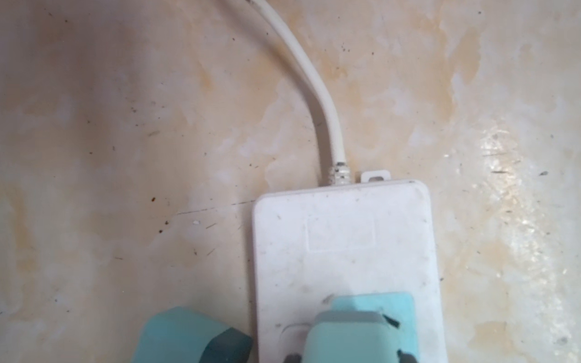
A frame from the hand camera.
Taking depth into account, the light blue socket at 399,305 and the spot at 64,118 are 8in apart.
The white power strip at 341,235 sits 5in from the camera.
The light blue socket at 399,305 sits 5in from the camera.
